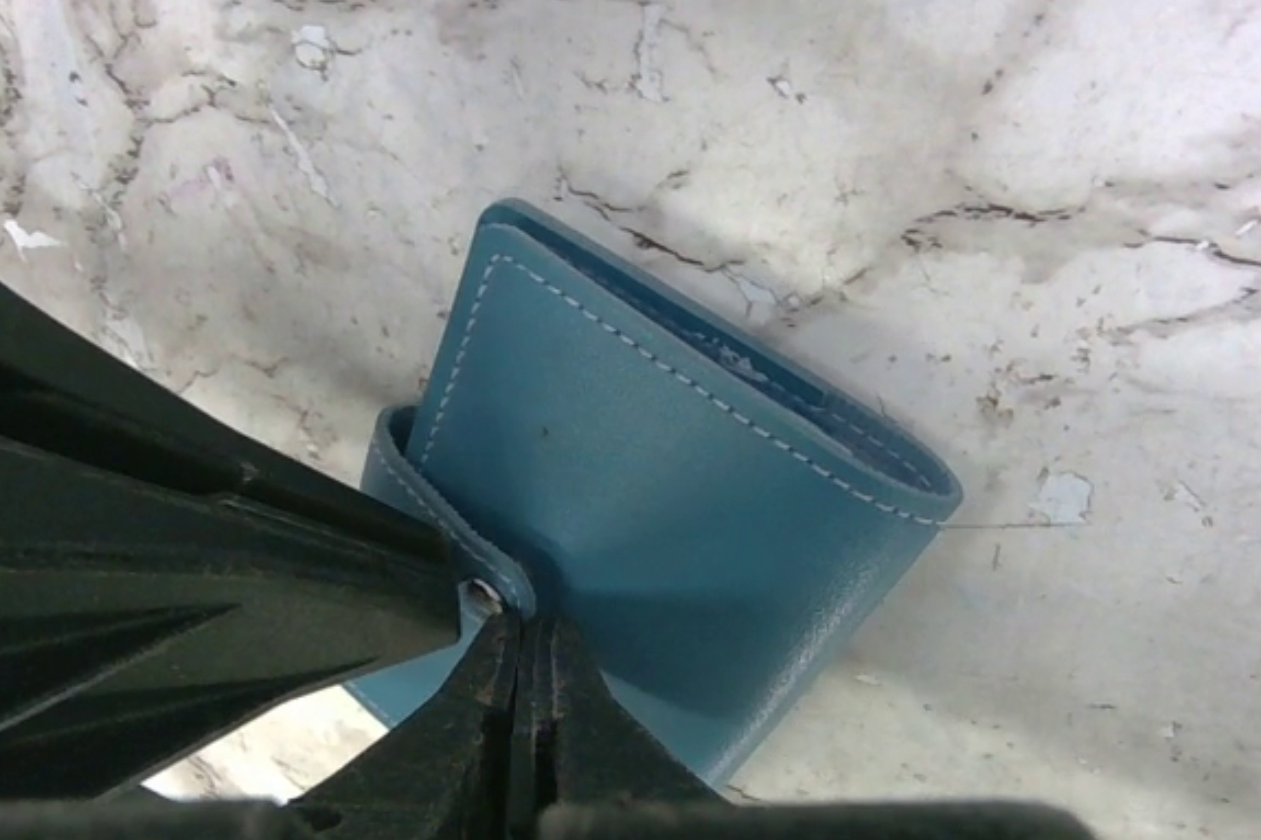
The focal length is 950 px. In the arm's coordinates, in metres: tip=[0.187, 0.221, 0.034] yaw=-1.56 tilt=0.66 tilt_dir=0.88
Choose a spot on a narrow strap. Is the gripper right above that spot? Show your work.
Narrow strap: pixel (452, 518)
Spot straight below the gripper: (603, 568)
Gap right in the image ≈ -0.014 m
Gap up in the image ≈ 0.017 m
Image right, in the arm's axes = (cos(yaw), sin(yaw)) = (cos(-1.56), sin(-1.56)) = (0.011, -1.000)
Image up, in the arm's axes = (-sin(yaw), cos(yaw)) = (1.000, 0.011)
Move = gap right × image right + gap up × image up = -0.014 × (0.011, -1.000) + 0.017 × (1.000, 0.011) = (0.017, 0.014) m
Goal = tip + move = (0.187, 0.221) + (0.017, 0.014) = (0.204, 0.235) m
Length of the move = √(0.017² + 0.014²) = 0.022 m
Lined up (within 0.02 m)? 0.022 ≥ 0.02, so no
